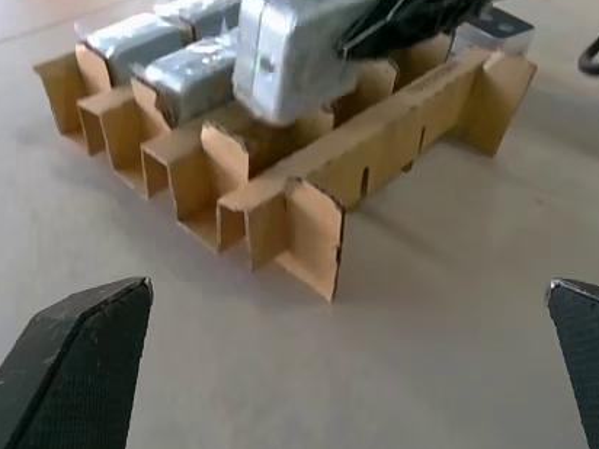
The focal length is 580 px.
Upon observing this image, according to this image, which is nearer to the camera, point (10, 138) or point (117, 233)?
point (117, 233)

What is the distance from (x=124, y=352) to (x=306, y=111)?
136 millimetres

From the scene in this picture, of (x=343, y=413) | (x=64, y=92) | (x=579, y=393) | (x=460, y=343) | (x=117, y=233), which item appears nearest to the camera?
(x=579, y=393)

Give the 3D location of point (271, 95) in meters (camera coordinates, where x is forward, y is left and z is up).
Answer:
(0.195, 0.009, 0.043)

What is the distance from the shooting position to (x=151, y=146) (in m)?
0.227

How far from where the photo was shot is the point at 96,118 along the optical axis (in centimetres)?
25.5

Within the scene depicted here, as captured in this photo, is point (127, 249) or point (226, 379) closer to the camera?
point (226, 379)

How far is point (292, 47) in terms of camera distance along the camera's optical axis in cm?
18.3

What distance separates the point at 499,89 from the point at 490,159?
0.036m

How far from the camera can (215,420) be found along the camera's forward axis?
18.2cm

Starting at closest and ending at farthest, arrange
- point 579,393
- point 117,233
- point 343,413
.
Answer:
1. point 579,393
2. point 343,413
3. point 117,233

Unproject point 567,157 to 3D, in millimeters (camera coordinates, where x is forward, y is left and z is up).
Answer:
(305, -142, 35)

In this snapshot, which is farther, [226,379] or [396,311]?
[396,311]

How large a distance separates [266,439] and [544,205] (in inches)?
7.00

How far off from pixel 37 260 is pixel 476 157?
0.707ft

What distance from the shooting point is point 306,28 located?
182 millimetres

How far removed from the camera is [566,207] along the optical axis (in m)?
0.276

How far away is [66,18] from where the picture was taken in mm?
364

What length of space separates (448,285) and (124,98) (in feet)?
0.521

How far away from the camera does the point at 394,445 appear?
0.589 ft

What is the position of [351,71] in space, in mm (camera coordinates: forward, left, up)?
(211, -19, 55)

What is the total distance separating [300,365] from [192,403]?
40 mm

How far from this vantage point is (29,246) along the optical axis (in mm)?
231
